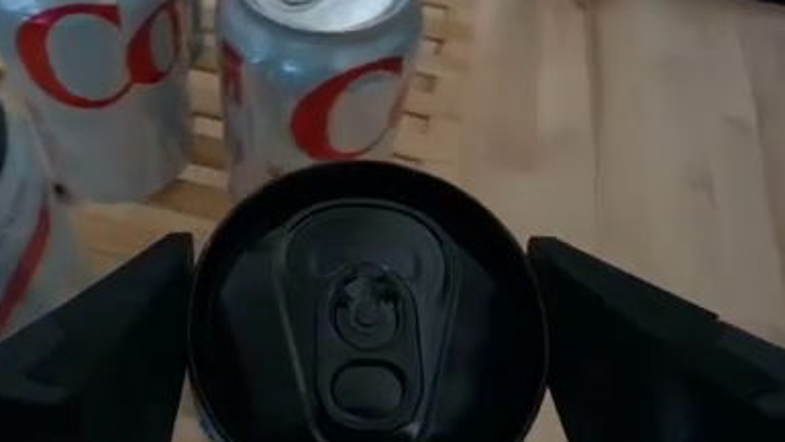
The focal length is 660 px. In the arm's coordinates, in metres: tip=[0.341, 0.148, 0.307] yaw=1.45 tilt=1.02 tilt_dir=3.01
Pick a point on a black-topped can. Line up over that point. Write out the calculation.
Black-topped can: at (368, 335)
Going straight down, the gripper lands at: (377, 274)
Gap right in the image ≈ -0.003 m
Gap up in the image ≈ -0.014 m
Image right, in the arm's axes = (cos(yaw), sin(yaw)) = (cos(1.45), sin(1.45)) = (0.121, 0.993)
Image up, in the arm's axes = (-sin(yaw), cos(yaw)) = (-0.993, 0.121)
Move = gap right × image right + gap up × image up = -0.003 × (0.121, 0.993) + (-0.014) × (-0.993, 0.121) = (0.014, -0.005) m
Target = tip + move = (0.341, 0.148) + (0.014, -0.005) = (0.355, 0.143) m
Length of the move = √(0.014² + (-0.005)²) = 0.015 m
Already lined up (within 0.02 m)? 0.015 < 0.02, so yes
